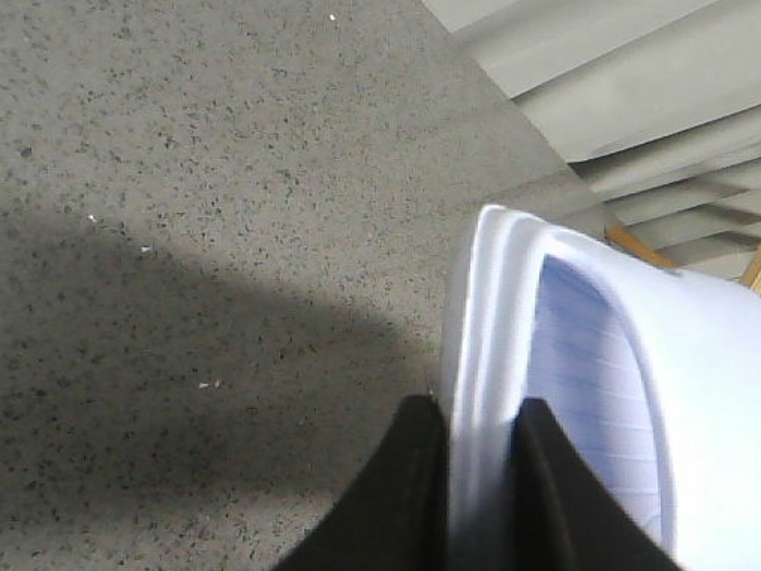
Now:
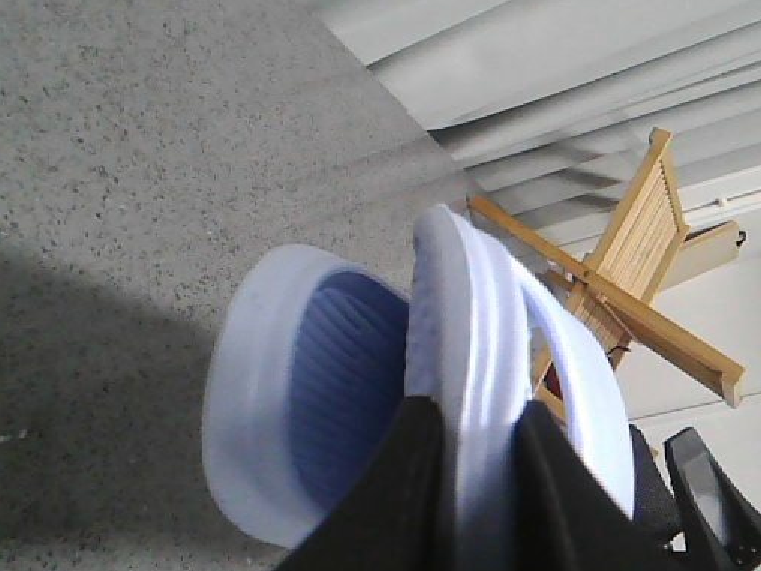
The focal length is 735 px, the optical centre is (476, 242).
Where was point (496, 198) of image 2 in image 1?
[636, 232]
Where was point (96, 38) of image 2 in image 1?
[286, 62]
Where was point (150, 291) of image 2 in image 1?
[320, 279]
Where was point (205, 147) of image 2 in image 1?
[369, 160]
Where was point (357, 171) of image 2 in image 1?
[500, 193]
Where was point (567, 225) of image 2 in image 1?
[709, 263]
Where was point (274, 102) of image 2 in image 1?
[428, 126]
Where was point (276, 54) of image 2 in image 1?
[431, 84]
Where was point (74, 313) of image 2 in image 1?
[260, 289]
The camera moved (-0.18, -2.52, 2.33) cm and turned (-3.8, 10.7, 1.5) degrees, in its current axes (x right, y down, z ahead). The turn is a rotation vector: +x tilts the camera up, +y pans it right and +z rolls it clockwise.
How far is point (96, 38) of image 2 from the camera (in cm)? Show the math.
Match in image 1: (286, 62)
Lens distortion: small
Without the rotation = (286, 62) rotated by (3.8, -10.7, -1.5) degrees = (119, 2)
Parallax in y = 2 - 38 = -36 px
Pixels from centre = 2 - 242 = -240 px
Depth = (focal length * move down - pixels from centre * move ahead) / parallax = (735 * (-2.52) - (-240) * 2.33) / (-36) = (-1852.2 - (-559.2)) / (-36) = -1293 / (-36) = 35.9 cm
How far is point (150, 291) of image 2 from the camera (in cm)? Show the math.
Match in image 1: (320, 279)
Lens distortion: small
Without the rotation = (320, 279) rotated by (3.8, -10.7, -1.5) degrees = (170, 237)
Parallax in y = 237 - 291 = -54 px
Pixels from centre = 237 - 242 = -5 px
Depth = (focal length * move down - pixels from centre * move ahead) / parallax = (735 * (-2.52) - (-5) * 2.33) / (-54) = (-1852.2 - (-11.65)) / (-54) = -1840.55 / (-54) = 34.1 cm
